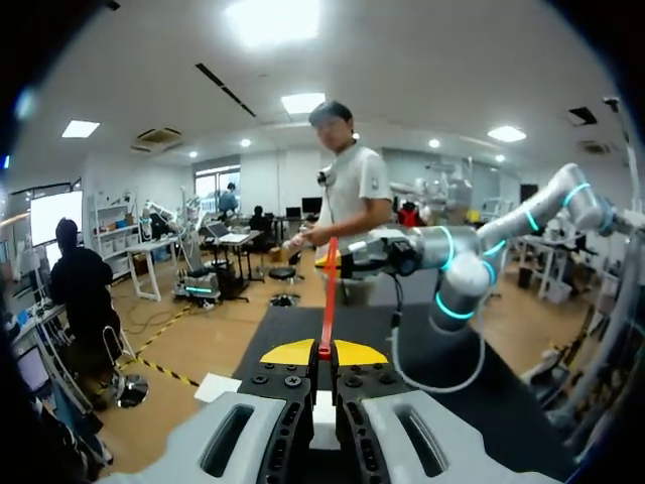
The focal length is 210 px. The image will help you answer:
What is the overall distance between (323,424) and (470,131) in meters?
4.76

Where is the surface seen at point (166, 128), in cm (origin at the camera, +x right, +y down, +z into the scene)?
(-260.3, -195.9, 230.8)

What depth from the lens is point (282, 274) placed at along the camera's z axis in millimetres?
2210

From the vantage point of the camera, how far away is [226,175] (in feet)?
15.62

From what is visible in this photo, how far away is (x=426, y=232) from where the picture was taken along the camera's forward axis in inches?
16.90

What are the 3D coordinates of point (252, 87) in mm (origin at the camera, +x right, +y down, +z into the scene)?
(-894, -1938, 1896)

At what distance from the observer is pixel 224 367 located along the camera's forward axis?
50.54 inches

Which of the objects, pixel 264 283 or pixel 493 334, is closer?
pixel 493 334

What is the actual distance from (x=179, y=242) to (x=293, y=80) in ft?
8.13

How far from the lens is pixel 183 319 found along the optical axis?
1.85m

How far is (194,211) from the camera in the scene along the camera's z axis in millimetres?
2859

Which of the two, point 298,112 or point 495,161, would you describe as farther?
point 495,161

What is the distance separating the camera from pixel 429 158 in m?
4.52

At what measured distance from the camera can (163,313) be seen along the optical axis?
190.1 cm

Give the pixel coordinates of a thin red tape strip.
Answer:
[330, 287]

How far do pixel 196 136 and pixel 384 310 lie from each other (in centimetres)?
427.7

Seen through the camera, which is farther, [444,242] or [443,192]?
[443,192]

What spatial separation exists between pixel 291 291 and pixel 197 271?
4.090 feet
